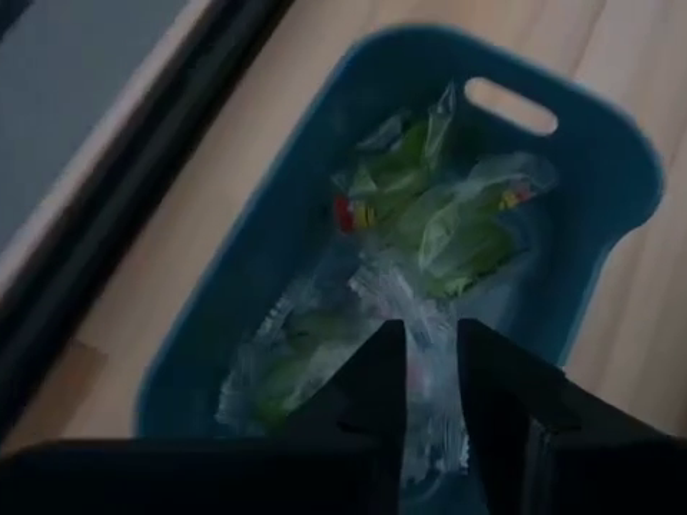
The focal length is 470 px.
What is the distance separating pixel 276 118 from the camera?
185 millimetres

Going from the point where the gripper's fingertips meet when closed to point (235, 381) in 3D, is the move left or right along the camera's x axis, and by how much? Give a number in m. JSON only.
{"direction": "left", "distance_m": 0.051}

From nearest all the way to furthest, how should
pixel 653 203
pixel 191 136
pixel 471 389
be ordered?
pixel 471 389
pixel 653 203
pixel 191 136

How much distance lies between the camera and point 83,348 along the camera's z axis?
0.165 metres

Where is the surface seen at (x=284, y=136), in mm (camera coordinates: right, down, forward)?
(-23, -47, 183)

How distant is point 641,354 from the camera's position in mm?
161

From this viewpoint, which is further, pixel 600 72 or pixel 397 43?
pixel 600 72

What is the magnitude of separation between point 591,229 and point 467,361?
8.7cm

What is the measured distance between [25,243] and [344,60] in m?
0.118

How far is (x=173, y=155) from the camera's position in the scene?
180mm

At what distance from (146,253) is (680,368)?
0.654 ft

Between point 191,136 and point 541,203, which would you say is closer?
point 541,203

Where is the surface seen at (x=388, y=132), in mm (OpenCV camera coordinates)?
(15, -40, 148)

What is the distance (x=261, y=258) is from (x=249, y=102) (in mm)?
87

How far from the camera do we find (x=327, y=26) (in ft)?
0.638

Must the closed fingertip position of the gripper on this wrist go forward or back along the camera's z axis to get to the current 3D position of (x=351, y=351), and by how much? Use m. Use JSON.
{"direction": "forward", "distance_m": 0.027}

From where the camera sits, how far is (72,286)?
0.161 metres

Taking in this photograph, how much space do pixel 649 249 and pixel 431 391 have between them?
0.361 ft

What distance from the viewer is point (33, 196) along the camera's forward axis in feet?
0.571

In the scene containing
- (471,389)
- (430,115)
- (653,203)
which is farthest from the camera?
(430,115)

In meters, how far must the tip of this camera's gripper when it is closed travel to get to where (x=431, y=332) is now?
0.023

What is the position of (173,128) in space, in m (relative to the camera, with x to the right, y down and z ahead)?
(-0.062, -0.047, 0.175)

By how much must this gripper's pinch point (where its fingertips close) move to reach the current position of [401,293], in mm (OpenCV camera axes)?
(-3, -10, 25)

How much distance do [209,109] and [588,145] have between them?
140 mm

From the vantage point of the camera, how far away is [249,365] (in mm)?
143

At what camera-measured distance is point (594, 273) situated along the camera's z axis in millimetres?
137
